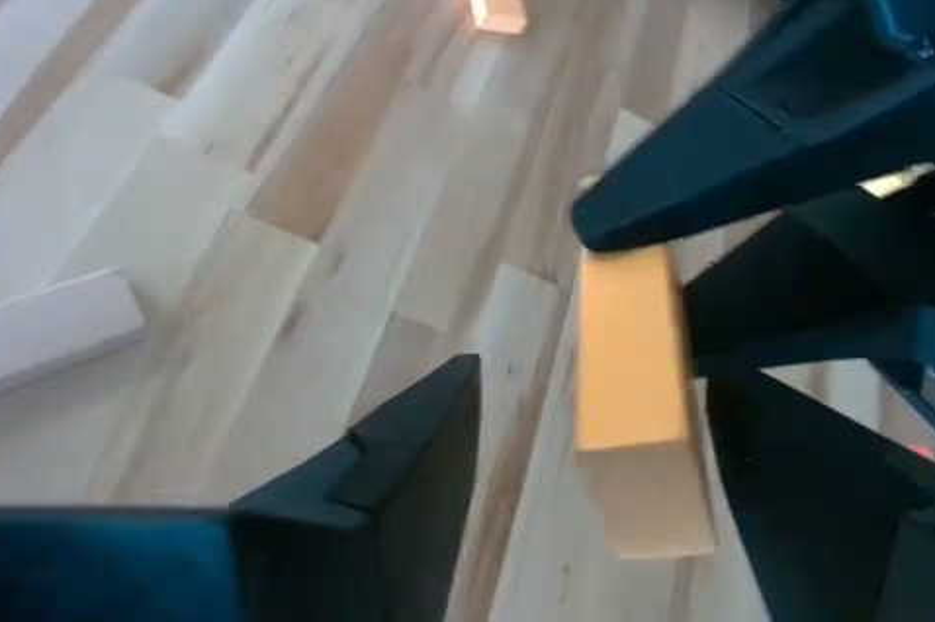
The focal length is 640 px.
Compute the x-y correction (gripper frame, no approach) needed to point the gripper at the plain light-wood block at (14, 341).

8.7 inches left / 2.1 inches down.

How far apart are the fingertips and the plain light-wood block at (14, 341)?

Approx. 10.2 inches.

